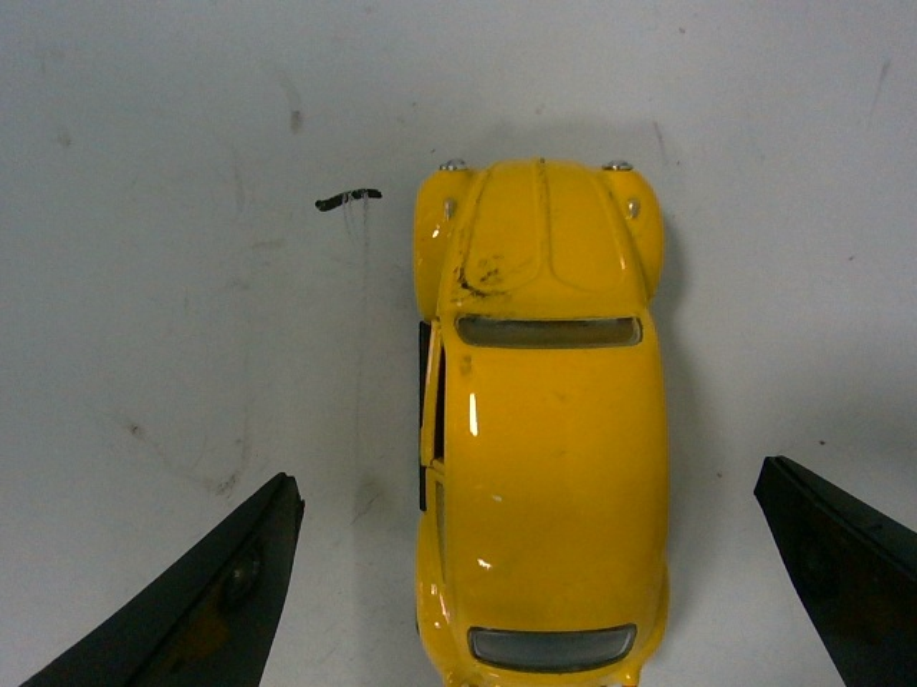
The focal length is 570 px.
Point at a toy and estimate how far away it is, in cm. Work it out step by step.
Position in the image: (542, 573)
Endpoints: (422, 423), (666, 422)
Size in the image = sqrt((666 - 422)**2 + (423 - 422)**2) = 244 px
Real size ~ 3.9 cm
Depth = focal length * real size / size in the image = 570 * 3.9 / 244 = 9.1 cm
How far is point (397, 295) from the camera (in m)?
0.122
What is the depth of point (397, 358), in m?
0.120
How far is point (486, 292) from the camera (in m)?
0.093
